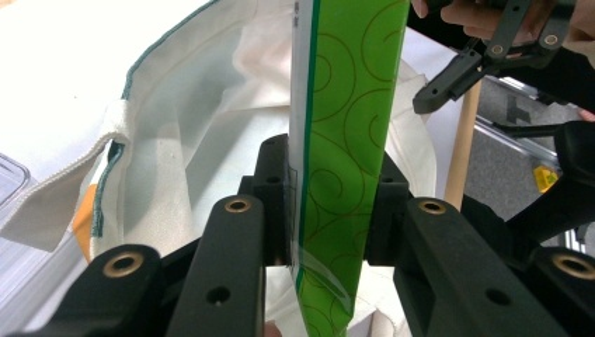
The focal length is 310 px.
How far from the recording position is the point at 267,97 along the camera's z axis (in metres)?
0.31

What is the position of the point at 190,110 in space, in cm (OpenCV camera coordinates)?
(-8.7, -4.8, 24.8)

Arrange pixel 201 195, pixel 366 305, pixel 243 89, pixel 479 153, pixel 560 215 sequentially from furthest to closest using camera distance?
pixel 479 153 → pixel 560 215 → pixel 243 89 → pixel 201 195 → pixel 366 305

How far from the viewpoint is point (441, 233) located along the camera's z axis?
0.07 metres

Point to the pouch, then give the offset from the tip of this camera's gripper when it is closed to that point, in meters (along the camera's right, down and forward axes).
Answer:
(344, 134), offset (0.007, -0.004, -0.033)

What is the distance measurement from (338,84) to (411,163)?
0.641ft

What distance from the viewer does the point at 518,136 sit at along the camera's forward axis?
1.23 metres

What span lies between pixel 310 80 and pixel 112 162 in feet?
0.34

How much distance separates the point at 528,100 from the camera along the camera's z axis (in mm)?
1403

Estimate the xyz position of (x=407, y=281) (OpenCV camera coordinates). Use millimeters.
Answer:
(29, 29, 79)

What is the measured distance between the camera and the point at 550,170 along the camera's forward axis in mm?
1208

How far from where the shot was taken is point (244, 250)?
0.06 meters

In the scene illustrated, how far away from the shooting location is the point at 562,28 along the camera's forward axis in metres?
0.15

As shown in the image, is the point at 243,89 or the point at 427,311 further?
the point at 243,89

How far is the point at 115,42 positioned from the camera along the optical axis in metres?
0.33

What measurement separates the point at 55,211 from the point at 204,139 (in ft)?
0.52

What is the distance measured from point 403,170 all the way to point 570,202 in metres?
0.34

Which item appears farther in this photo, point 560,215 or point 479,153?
point 479,153
